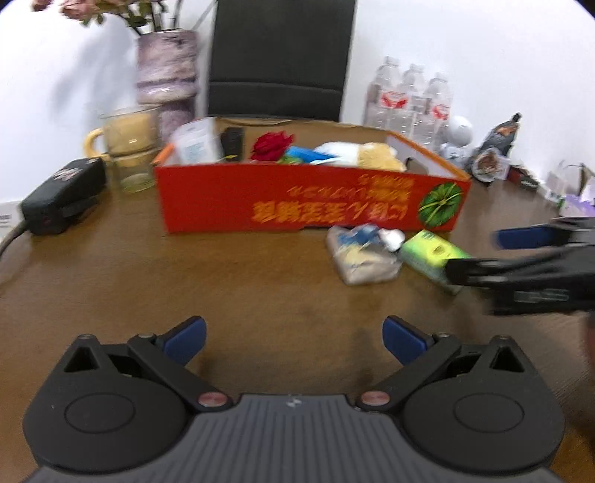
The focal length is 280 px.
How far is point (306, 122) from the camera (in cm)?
41.0
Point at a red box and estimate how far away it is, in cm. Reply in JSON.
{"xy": [226, 197], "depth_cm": 23.1}
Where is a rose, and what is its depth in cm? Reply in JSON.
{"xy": [271, 146], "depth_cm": 27.6}
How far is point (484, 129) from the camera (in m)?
0.597
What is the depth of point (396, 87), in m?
0.507
